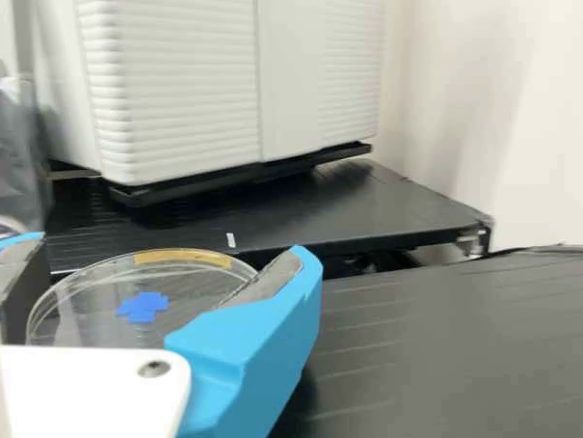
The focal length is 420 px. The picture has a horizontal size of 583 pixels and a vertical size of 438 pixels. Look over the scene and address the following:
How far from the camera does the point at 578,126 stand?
1.009ft

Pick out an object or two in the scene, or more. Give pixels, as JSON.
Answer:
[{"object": "lid", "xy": [95, 294]}]

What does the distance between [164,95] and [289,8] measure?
13.9cm

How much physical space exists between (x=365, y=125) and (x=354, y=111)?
0.031 m

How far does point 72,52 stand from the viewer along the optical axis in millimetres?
310

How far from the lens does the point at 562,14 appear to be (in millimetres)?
305

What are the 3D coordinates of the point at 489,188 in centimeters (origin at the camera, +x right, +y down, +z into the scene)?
(18.0, -2.8, 38.7)

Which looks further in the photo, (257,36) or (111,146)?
(257,36)

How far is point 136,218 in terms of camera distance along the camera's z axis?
358 millimetres

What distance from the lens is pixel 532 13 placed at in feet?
1.066

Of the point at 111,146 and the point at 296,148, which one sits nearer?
the point at 111,146

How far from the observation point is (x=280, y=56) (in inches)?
14.48

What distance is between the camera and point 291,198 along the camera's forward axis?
0.397 meters

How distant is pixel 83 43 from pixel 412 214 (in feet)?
0.920

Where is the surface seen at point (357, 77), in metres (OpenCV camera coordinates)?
(0.071, -0.152, 0.450)

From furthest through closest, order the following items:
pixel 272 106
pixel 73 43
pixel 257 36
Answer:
pixel 272 106, pixel 257 36, pixel 73 43

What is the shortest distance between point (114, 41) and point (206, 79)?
70mm

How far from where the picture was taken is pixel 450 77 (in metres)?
0.408
